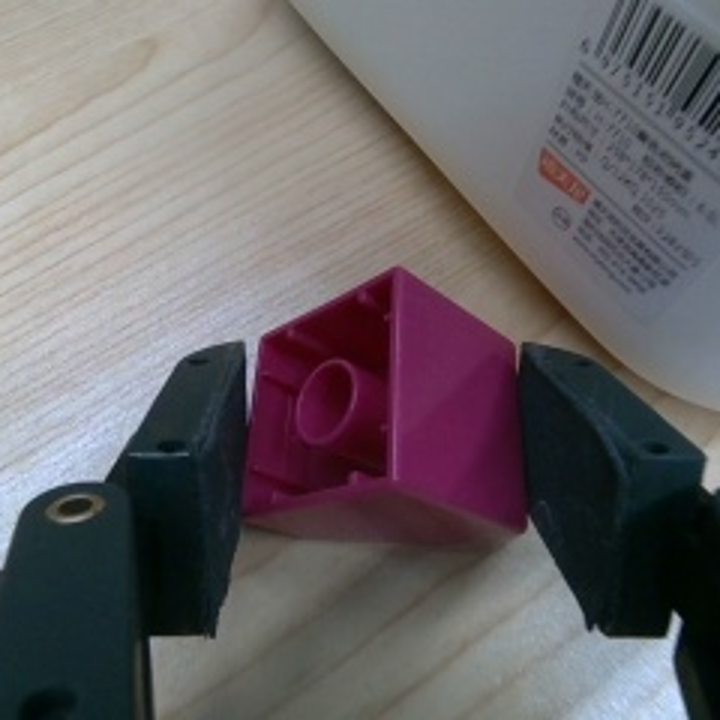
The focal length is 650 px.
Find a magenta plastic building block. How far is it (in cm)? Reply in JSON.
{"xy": [430, 415], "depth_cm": 7.9}
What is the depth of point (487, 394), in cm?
8.9
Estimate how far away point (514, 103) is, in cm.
9.4
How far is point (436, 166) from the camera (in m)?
0.140
